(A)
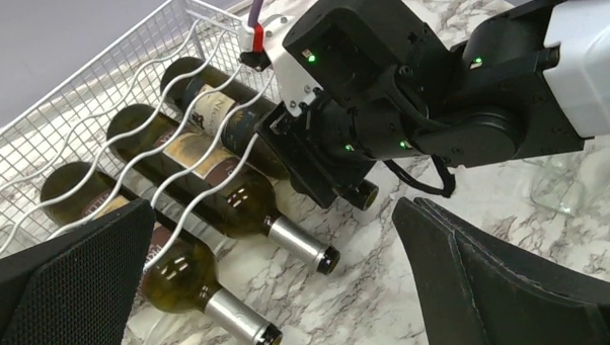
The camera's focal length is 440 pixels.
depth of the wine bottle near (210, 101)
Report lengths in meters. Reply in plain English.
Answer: 0.495 metres or so.
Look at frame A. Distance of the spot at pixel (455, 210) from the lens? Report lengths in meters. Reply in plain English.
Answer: It's roughly 0.484 metres from the lens.
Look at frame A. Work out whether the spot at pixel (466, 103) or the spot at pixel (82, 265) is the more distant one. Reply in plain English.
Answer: Looks like the spot at pixel (466, 103).
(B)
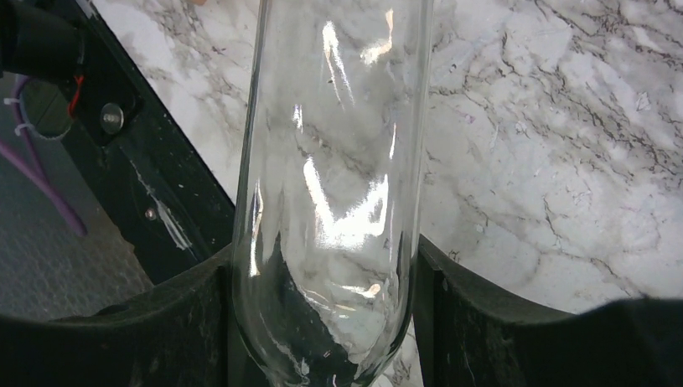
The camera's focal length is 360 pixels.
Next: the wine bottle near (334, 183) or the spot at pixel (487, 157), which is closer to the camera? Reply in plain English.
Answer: The wine bottle near (334, 183), it seems.
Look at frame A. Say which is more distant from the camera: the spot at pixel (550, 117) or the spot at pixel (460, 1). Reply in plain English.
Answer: The spot at pixel (460, 1) is more distant.
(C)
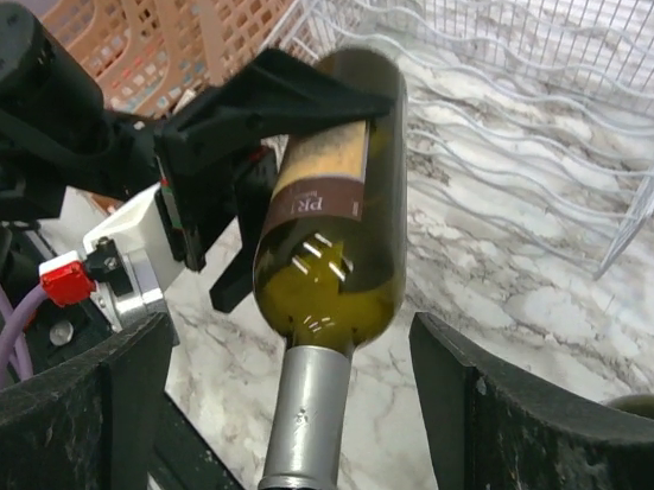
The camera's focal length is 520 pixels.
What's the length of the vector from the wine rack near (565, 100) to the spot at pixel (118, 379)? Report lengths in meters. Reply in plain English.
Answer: It's about 0.594 metres.
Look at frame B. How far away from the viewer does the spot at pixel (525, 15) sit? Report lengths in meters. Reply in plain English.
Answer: Depth: 0.232 metres.
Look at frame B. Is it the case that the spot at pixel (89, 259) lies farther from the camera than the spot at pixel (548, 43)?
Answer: Yes.
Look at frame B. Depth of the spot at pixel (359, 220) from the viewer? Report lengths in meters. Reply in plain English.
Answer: The camera is 0.104 metres from the spot at pixel (359, 220).
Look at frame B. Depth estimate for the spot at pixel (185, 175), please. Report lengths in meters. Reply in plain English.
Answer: The camera is 0.339 metres from the spot at pixel (185, 175).
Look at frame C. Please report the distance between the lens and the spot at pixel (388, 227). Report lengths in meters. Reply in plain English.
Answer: It's roughly 0.242 metres from the lens.
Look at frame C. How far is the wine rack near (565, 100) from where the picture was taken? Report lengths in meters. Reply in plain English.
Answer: Roughly 0.577 metres.
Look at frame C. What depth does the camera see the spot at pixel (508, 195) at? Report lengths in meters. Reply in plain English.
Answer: It's 0.555 metres away.
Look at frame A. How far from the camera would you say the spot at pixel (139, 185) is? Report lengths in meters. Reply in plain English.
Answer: I'd say 0.477 metres.
